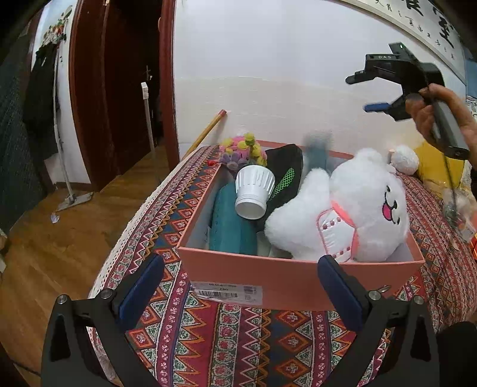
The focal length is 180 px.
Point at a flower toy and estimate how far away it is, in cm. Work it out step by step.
Position in the image: (243, 148)
Edges: (218, 158), (261, 148)
Apparent size = sqrt((261 - 218)**2 + (158 - 148)**2) = 44 px
Actual size ~ 6.7 cm
Distance = focal length * actual size / apparent size = 180 * 6.7 / 44 = 27.4 cm
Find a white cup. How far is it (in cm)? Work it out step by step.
Position in the image: (253, 190)
Edges: (243, 217), (260, 165)
Apparent size = sqrt((260 - 243)**2 + (217 - 165)**2) = 55 px
Actual size ~ 7.5 cm
Distance = focal length * actual size / apparent size = 180 * 7.5 / 55 = 24.5 cm
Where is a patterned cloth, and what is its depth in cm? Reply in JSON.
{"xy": [238, 342], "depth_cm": 18.0}
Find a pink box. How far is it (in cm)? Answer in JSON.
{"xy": [286, 282], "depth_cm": 17.3}
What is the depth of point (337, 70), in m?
0.519
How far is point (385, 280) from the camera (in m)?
0.150
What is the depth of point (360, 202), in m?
0.172
